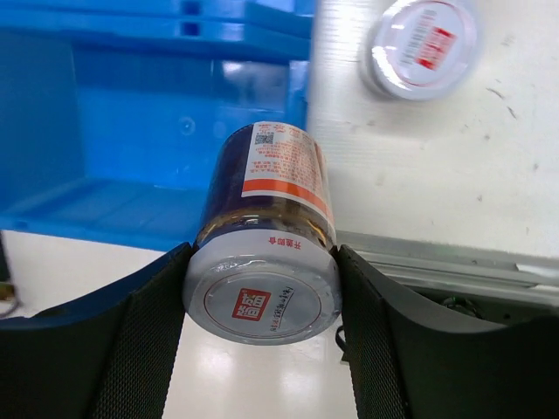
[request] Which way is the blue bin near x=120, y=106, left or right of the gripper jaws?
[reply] Left, judging by the image.
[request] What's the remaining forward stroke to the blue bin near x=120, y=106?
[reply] Something like 20.1 cm.
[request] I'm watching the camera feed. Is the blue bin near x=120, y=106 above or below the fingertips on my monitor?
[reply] The blue bin near x=120, y=106 appears above the fingertips in the photo.
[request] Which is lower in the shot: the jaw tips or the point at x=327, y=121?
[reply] In the shot, the jaw tips appear lower than the point at x=327, y=121.
